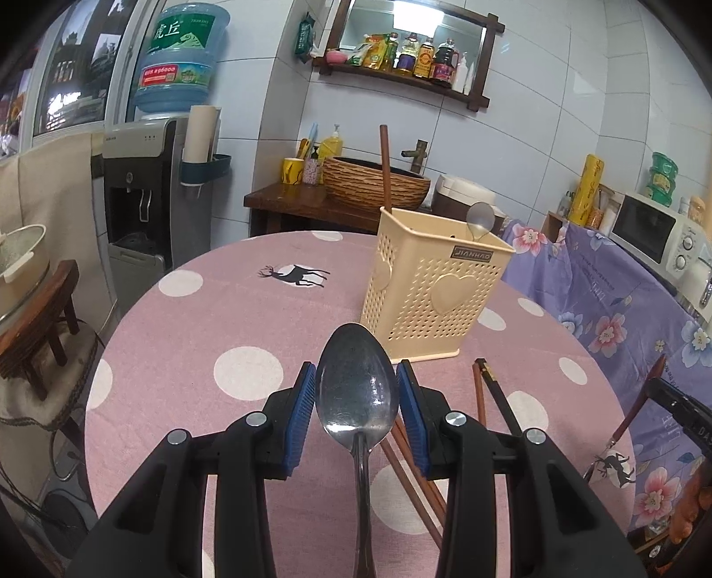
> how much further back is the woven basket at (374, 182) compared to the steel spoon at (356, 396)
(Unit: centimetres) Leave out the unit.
65.2
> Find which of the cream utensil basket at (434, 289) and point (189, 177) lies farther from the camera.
point (189, 177)
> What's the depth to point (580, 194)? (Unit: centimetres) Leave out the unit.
85.4
